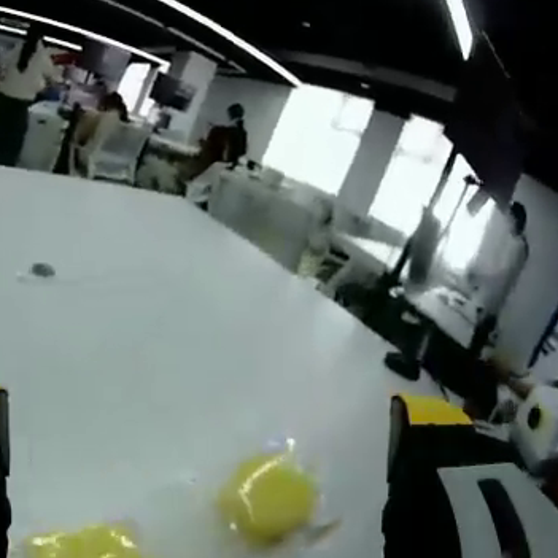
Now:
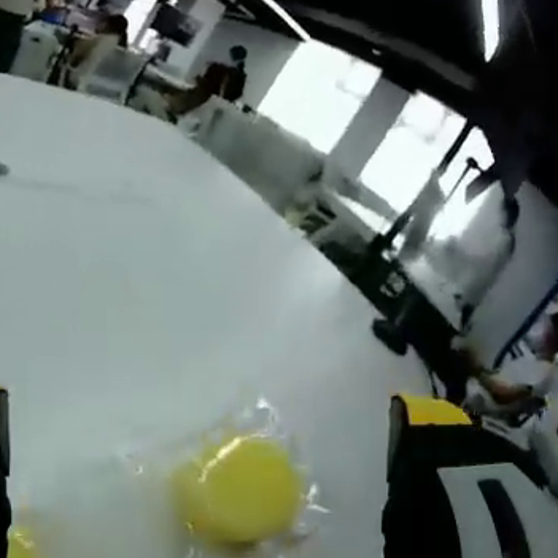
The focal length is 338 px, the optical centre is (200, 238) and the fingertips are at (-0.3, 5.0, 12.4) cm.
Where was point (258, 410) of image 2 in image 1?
[284, 442]
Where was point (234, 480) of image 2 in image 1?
[268, 489]
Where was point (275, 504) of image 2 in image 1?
[297, 505]
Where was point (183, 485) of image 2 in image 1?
[228, 496]
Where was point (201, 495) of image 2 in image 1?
[243, 501]
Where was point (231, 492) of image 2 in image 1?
[266, 497]
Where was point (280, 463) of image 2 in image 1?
[300, 476]
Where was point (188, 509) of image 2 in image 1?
[232, 513]
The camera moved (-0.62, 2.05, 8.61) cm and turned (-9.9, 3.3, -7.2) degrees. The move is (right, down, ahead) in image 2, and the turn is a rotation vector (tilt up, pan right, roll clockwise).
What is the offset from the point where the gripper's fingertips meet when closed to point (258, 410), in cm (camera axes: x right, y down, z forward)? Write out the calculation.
Match in image 1: (284, 442)
Lens distortion: too large to triangulate
Depth by eye ≈ 27.4 cm
Right of the camera ≈ 5.2 cm
Down from the camera ≈ 15.5 cm
Offset = (right, down, depth) - fingertips = (5.2, 15.5, 27.4) - (-0.3, 5.0, 12.4) = (5.5, 10.5, 15.0) cm
Between the fingers? no
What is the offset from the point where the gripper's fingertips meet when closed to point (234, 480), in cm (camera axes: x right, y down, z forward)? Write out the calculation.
Match in image 1: (268, 489)
Lens distortion: too large to triangulate
Depth by eye ≈ 16.1 cm
Right of the camera ≈ 2.0 cm
Down from the camera ≈ 14.3 cm
Offset = (right, down, depth) - fingertips = (2.0, 14.3, 16.1) - (-0.3, 5.0, 12.4) = (2.3, 9.3, 3.7) cm
Between the fingers? no
